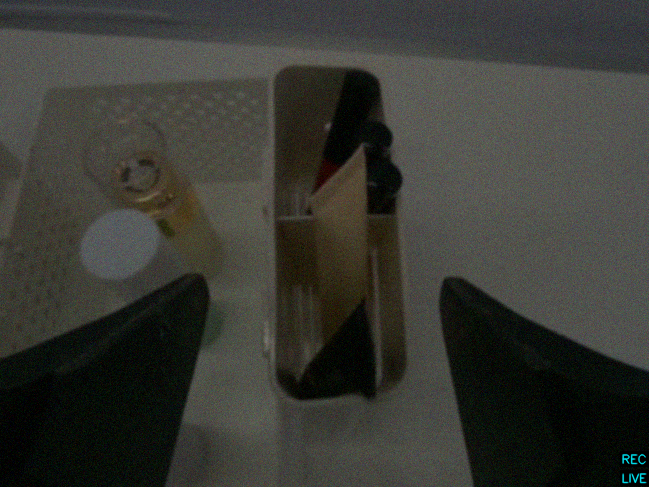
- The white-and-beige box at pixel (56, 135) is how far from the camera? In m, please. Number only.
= 0.247
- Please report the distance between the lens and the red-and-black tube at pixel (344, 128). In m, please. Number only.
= 0.190
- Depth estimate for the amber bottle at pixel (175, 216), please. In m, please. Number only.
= 0.230
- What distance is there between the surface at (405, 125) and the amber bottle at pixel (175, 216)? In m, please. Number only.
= 0.192
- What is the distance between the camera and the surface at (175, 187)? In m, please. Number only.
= 0.226
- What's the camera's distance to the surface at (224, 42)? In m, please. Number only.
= 0.410
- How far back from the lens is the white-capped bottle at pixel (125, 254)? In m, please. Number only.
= 0.187
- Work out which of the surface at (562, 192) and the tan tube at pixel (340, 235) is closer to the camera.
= tan tube at pixel (340, 235)
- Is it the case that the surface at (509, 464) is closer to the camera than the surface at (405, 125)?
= Yes
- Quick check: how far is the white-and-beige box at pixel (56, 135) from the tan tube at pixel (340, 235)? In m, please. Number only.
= 0.169
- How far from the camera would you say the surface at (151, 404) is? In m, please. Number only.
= 0.108
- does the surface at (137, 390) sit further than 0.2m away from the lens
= No
